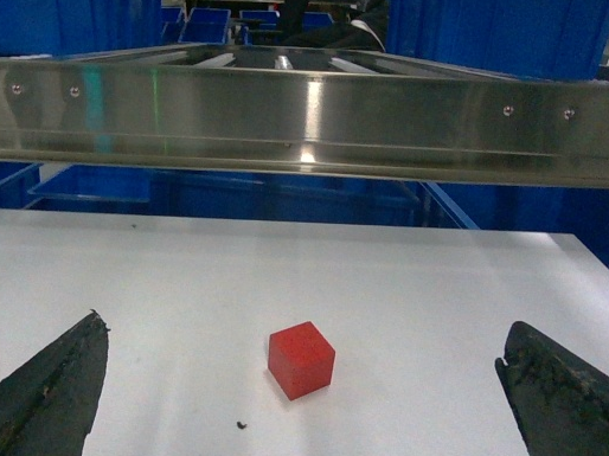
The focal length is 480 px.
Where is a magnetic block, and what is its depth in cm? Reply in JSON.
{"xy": [300, 359], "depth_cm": 32.3}
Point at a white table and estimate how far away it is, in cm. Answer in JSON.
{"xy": [170, 288], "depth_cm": 44.5}
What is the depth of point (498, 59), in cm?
89.8
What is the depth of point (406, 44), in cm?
107.1
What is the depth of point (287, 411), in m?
0.332
